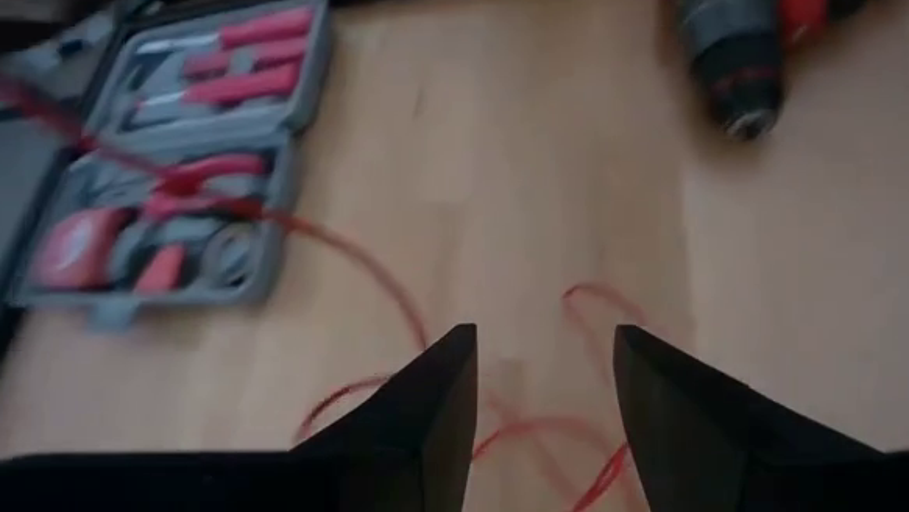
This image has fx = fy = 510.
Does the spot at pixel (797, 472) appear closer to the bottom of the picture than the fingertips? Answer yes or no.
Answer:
yes
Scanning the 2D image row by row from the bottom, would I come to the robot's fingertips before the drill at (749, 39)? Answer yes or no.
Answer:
yes
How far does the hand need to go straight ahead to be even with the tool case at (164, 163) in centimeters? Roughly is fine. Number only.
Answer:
28
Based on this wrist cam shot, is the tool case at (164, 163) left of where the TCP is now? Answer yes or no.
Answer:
yes
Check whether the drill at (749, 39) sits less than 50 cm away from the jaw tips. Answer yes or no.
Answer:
yes
